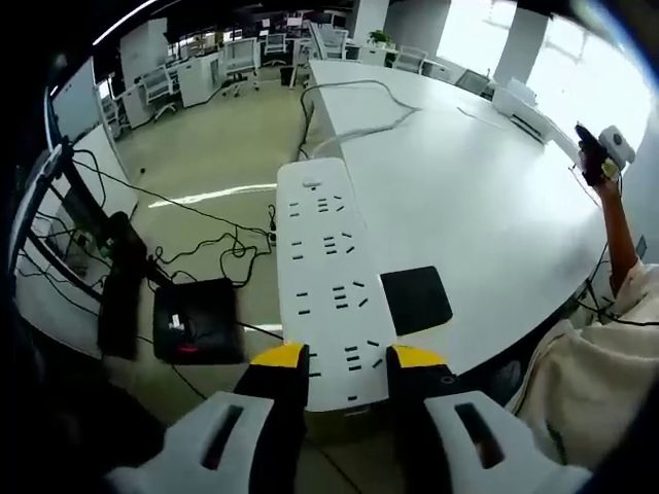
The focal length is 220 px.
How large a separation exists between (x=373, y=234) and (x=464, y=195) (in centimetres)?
15.6

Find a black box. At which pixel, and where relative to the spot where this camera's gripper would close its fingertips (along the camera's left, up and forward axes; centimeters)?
(196, 321), offset (61.4, -26.2, 57.9)

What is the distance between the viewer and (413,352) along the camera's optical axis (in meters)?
0.09

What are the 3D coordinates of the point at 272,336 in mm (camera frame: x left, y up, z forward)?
(301, -374, 813)

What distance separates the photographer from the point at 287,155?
1.49 m

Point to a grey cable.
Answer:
(385, 128)

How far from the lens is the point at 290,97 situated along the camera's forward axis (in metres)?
2.29

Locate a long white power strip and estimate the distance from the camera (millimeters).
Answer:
(327, 278), 150 millimeters

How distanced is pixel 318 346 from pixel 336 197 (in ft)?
0.42

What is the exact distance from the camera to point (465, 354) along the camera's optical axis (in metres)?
0.14

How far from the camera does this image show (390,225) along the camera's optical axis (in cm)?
20.0

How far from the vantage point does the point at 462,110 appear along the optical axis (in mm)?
537

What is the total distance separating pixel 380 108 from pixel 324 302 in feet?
1.36

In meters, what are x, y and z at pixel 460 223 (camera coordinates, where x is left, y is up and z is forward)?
(-0.130, 0.025, 0.216)

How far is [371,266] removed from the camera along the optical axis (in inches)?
6.18

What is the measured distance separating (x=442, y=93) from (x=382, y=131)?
2.120ft

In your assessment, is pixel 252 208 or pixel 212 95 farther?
pixel 212 95

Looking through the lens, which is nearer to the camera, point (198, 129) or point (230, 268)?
point (230, 268)

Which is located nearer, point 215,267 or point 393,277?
point 393,277

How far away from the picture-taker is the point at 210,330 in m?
0.70
